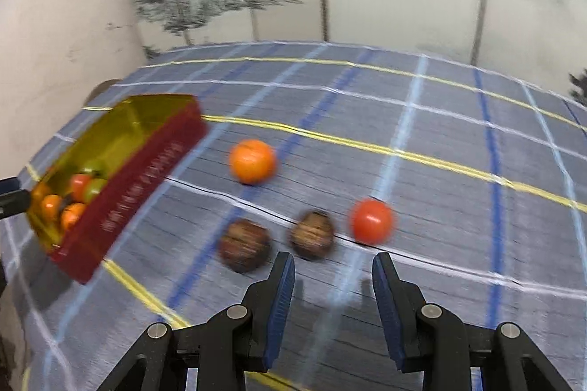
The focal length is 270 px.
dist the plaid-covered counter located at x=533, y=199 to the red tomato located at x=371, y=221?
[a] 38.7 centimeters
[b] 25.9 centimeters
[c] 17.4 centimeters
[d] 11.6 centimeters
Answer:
c
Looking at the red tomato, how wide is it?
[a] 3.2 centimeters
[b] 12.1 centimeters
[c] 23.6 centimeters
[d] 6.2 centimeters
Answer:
a
